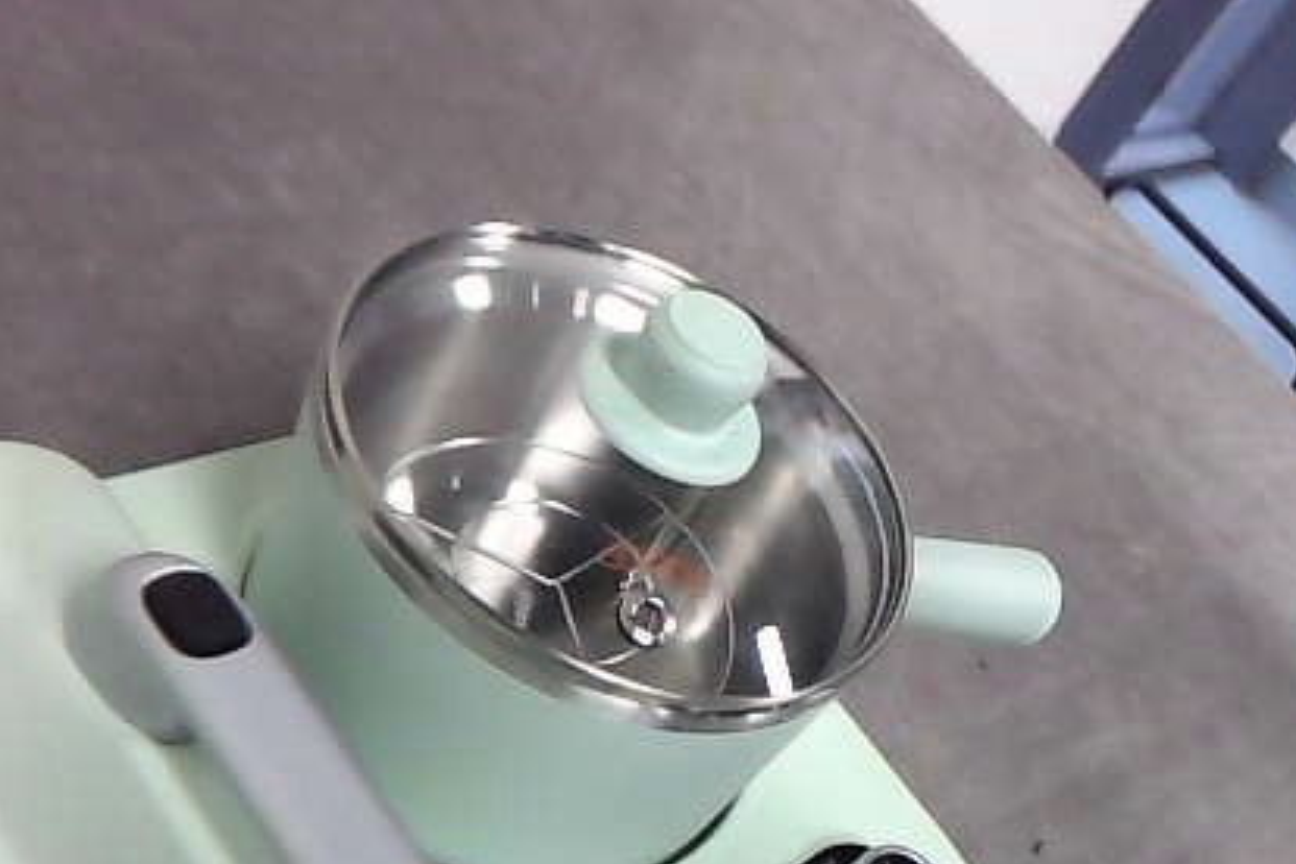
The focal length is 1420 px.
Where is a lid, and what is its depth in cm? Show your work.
Pixel: (596, 468)
Endpoints: (347, 305), (868, 652)
Size in the image = √((868 - 347)² + (652 - 305)²) = 626 px
Real size ≈ 15.2 cm
Distance = focal length · real size / size in the image = 1420 · 15.2 / 626 = 34.5 cm
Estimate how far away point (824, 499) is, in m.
0.40
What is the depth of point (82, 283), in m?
0.50
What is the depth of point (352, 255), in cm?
57.2
